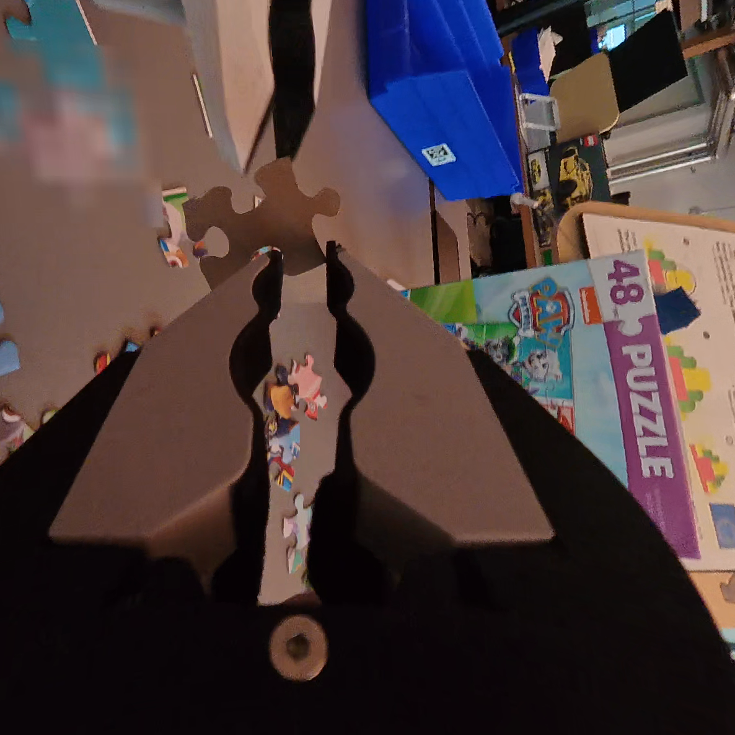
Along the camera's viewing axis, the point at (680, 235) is 48.2 cm out.
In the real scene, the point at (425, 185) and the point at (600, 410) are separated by 41.3 cm, point to point.
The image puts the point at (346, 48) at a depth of 46.0 cm.
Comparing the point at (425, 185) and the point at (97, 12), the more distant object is the point at (425, 185).
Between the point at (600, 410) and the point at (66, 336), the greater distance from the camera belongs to the point at (600, 410).
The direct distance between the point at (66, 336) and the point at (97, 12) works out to 16.1 cm.
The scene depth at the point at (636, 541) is 7.2 cm.
